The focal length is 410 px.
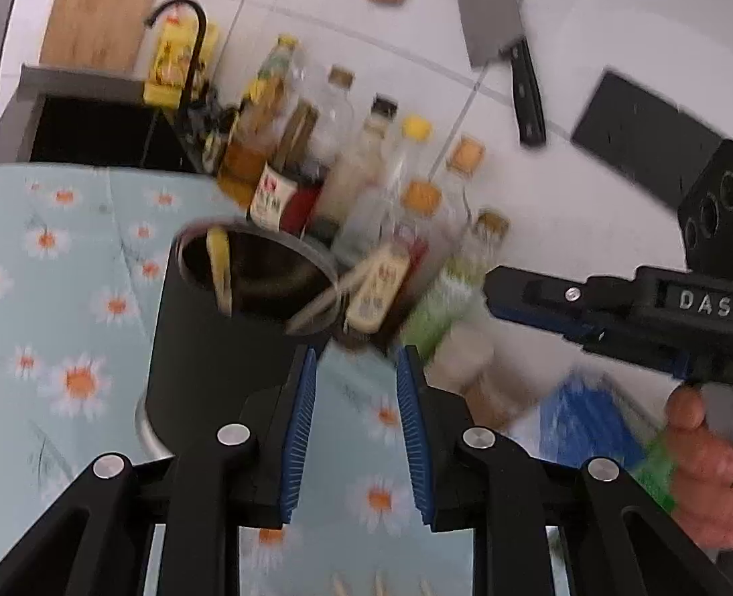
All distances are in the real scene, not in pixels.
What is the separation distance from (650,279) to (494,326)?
0.33 m

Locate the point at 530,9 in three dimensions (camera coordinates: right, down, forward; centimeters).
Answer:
(19.1, -32.3, 36.0)

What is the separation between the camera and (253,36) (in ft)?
2.60

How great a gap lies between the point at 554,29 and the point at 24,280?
614 millimetres

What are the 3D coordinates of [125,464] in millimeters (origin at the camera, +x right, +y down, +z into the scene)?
(-46, 34, 66)

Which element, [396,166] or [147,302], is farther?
[396,166]

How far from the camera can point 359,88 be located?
1.857ft

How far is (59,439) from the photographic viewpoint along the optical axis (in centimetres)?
22.8

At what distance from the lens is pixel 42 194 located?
1.347 feet

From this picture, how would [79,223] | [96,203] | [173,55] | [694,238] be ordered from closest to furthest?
1. [694,238]
2. [79,223]
3. [96,203]
4. [173,55]

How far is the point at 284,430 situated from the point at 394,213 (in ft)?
1.10

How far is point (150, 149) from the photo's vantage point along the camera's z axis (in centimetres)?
88.8

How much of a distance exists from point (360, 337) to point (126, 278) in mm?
264

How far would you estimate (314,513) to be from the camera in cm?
29.0

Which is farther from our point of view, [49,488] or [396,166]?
[396,166]

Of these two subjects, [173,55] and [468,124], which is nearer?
[468,124]

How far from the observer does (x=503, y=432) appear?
366 mm

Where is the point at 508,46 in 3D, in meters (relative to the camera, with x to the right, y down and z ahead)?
(0.159, -0.272, 0.375)

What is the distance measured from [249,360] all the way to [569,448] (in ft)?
0.98

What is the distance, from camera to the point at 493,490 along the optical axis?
0.07 m

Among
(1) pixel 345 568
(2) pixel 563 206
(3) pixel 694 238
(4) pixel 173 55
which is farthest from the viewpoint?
(4) pixel 173 55

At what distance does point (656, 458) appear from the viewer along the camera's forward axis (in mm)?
284

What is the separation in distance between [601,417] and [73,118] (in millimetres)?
1108
